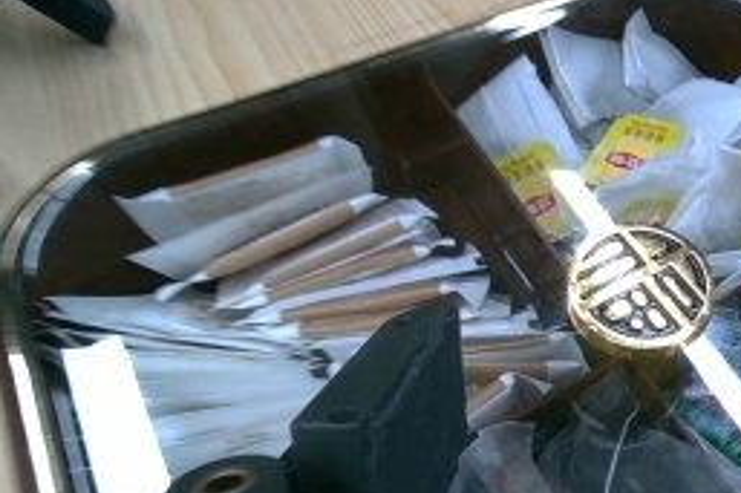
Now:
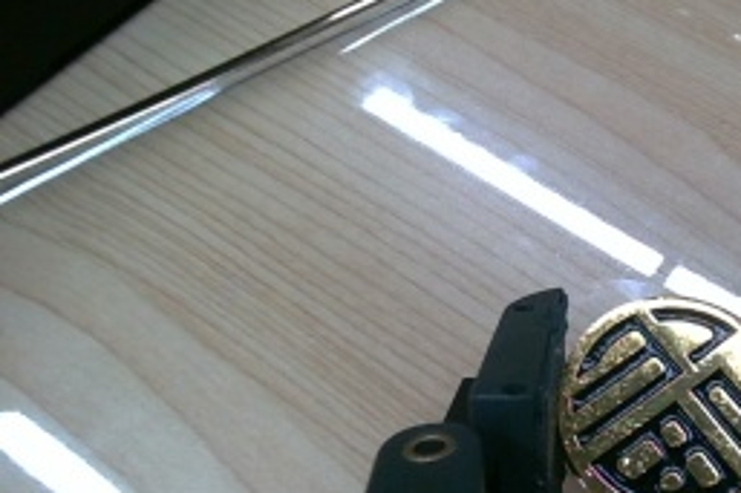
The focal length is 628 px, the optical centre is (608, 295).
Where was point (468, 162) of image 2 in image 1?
out of view
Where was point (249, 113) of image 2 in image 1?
out of view
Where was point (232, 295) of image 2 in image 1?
out of view
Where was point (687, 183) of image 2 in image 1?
out of view
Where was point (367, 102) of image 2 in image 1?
out of view
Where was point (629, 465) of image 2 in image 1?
moved
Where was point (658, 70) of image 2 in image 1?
out of view
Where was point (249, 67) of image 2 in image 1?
out of view
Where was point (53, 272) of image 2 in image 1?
out of view
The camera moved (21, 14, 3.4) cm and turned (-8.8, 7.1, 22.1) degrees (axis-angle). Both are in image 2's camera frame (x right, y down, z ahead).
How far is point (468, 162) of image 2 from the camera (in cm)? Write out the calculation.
In image 1: out of view, so can't triangulate
Depth by eye: about 13.8 cm
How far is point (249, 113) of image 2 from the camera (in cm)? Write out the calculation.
In image 1: out of view, so can't triangulate
Depth by eye: about 14.2 cm
